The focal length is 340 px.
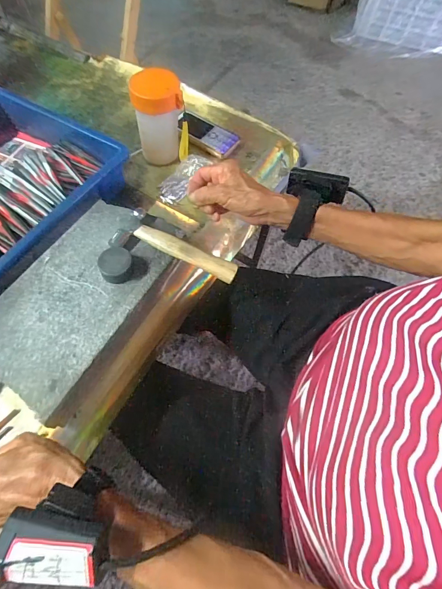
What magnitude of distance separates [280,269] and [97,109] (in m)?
0.723

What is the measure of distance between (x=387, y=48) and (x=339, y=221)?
6.482 ft

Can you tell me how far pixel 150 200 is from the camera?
499 millimetres

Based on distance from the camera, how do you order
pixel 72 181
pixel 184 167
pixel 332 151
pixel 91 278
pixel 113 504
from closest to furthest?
pixel 113 504 → pixel 91 278 → pixel 72 181 → pixel 184 167 → pixel 332 151

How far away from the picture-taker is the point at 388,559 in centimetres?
21.1

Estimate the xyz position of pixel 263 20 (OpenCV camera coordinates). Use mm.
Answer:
(258, -1655, 1837)

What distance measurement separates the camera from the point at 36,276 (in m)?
0.370

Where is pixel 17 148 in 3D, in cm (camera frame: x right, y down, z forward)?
(-34.5, -24.8, 51.4)

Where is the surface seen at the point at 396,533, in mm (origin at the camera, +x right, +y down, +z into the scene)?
(95, 128, 213)

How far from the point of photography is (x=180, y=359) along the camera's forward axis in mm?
951

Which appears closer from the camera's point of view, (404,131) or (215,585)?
(215,585)

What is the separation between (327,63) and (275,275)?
1.726 m

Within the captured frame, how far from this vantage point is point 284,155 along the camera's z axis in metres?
0.585

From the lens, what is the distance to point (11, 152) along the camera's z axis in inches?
20.19

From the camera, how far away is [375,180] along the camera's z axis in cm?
130.4

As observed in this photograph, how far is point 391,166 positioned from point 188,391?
131.5cm

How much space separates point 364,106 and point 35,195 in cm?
167.2

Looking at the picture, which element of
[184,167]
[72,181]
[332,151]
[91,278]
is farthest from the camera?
[332,151]

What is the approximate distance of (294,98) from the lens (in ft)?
5.048

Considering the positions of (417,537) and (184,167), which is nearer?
(417,537)

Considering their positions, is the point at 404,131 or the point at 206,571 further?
the point at 404,131

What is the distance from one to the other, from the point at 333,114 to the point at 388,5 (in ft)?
2.525

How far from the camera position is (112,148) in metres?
0.450
